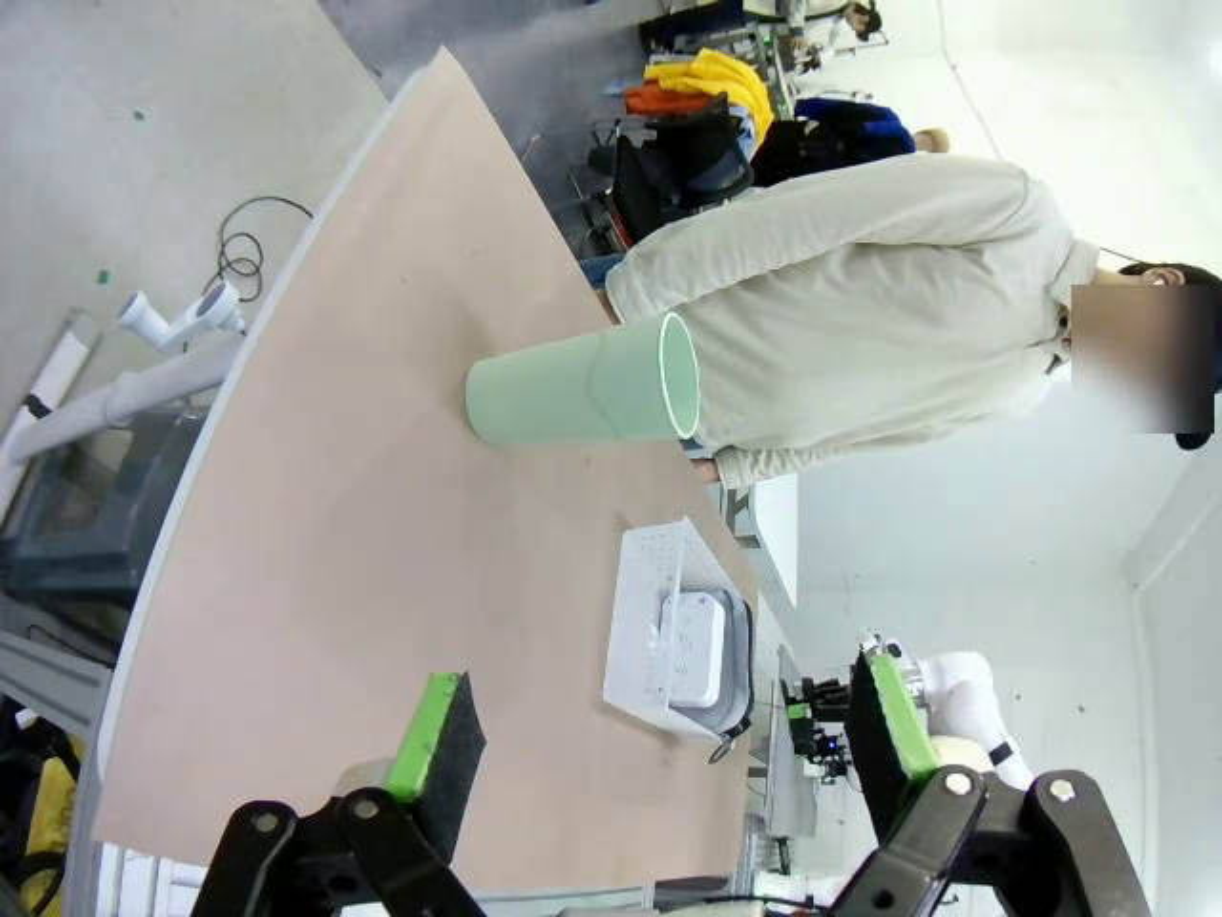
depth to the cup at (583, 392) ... 45.7 cm
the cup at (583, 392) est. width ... 7.2 cm
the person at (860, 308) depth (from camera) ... 82.6 cm
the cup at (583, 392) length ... 17.3 cm
